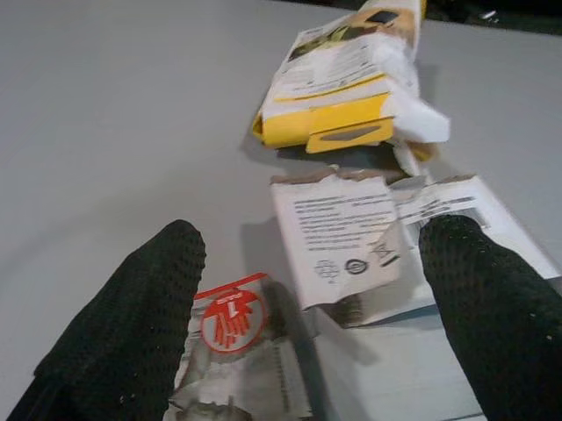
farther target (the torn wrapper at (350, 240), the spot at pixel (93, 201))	the spot at pixel (93, 201)
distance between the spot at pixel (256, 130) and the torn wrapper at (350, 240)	11.4 cm
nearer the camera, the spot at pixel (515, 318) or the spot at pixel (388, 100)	the spot at pixel (515, 318)
